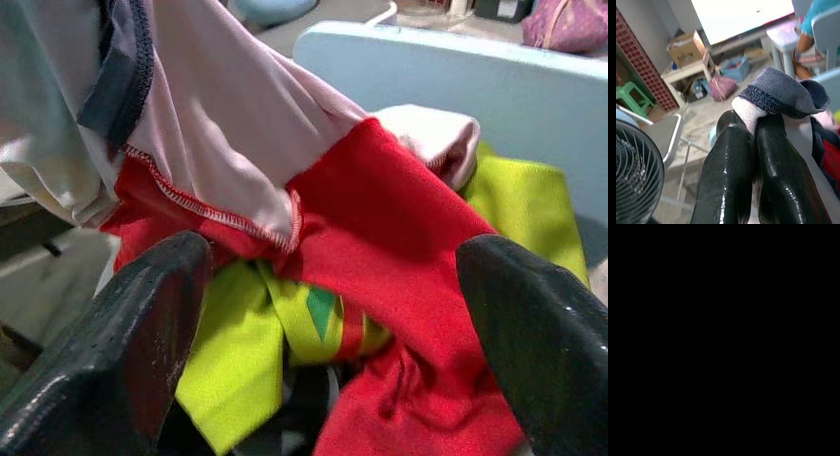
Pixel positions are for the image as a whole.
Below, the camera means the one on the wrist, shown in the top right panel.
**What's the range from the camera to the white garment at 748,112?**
7.7 cm

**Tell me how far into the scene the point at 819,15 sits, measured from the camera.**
85.8 cm

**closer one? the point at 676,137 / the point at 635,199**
The point at 635,199

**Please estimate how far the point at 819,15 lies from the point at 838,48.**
22.2 cm

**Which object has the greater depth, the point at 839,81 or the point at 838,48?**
The point at 838,48

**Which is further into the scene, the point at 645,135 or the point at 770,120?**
The point at 645,135

